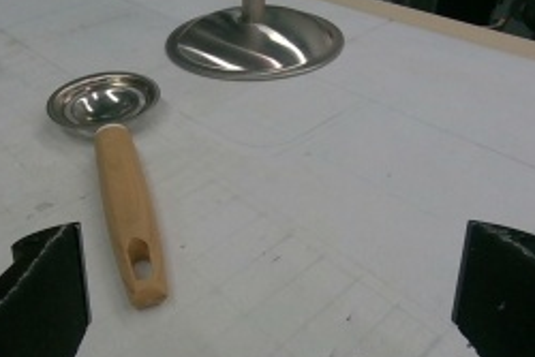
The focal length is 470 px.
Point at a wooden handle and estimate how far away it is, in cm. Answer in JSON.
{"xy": [127, 202], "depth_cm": 22.1}
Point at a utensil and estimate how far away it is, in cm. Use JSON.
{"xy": [101, 101], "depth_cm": 31.3}
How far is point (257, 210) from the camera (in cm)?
23.7
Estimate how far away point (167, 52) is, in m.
0.38
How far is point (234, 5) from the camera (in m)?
0.46
